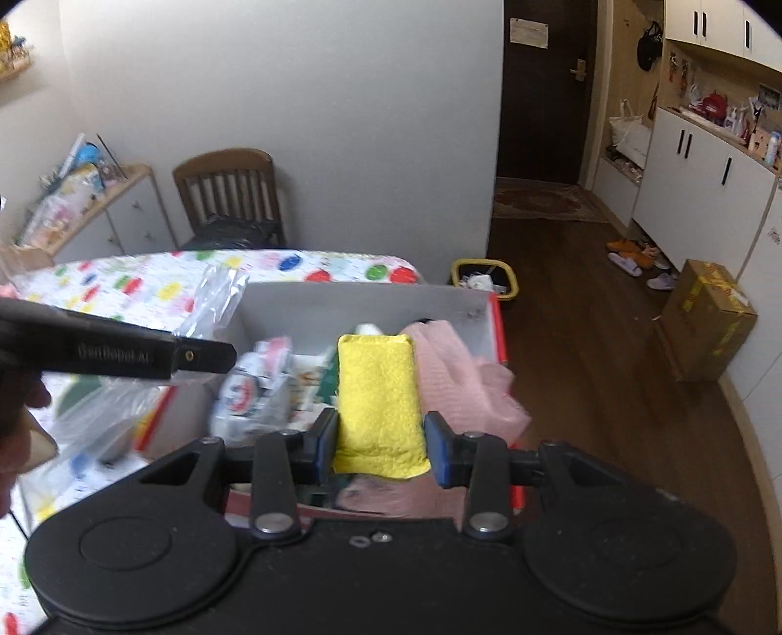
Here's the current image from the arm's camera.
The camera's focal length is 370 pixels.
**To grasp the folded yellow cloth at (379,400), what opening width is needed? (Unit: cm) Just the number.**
3.4

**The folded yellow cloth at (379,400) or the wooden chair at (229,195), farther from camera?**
wooden chair

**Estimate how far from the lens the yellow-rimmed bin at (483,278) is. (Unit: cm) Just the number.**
132.4

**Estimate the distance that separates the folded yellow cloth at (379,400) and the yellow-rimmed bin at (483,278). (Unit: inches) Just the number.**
49.6

